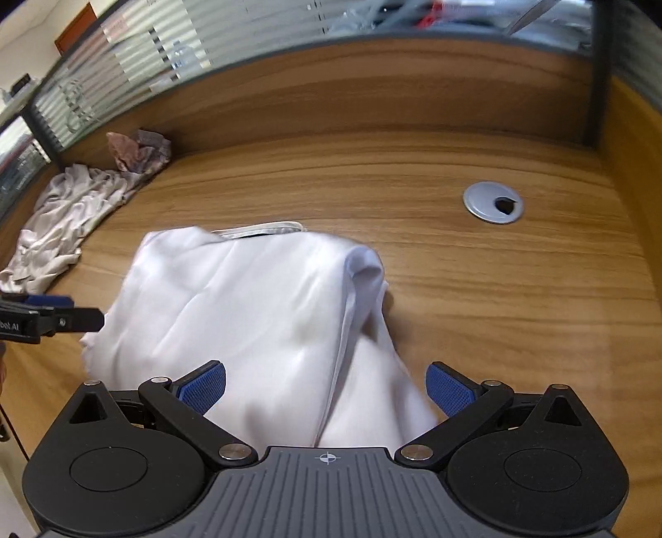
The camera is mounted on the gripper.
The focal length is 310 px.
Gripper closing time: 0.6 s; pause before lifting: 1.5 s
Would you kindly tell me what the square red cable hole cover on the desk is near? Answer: The cable hole cover is actually round and grey, and it sits near the back of the desk on the right.
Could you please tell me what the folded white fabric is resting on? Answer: On the wooden desk.
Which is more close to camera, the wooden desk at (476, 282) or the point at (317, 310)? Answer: Between the wooden desk at (476, 282) and the point at (317, 310), the one that comes first in depth is the point at (317, 310).
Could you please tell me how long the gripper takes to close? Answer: 0.6 s
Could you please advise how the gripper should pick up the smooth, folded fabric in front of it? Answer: Please pinch a folded edge gently and lift slowly so the slippery fabric does not slide out or unfold.
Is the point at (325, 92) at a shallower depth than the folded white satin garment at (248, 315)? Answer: No.
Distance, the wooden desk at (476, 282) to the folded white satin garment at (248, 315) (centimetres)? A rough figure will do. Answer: Measured point to point, the wooden desk at (476, 282) and the folded white satin garment at (248, 315) are 17 centimetres apart.
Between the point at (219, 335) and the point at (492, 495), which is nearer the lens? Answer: In the depth comparison of the point at (492, 495) and the point at (219, 335), the closer one is the point at (492, 495).
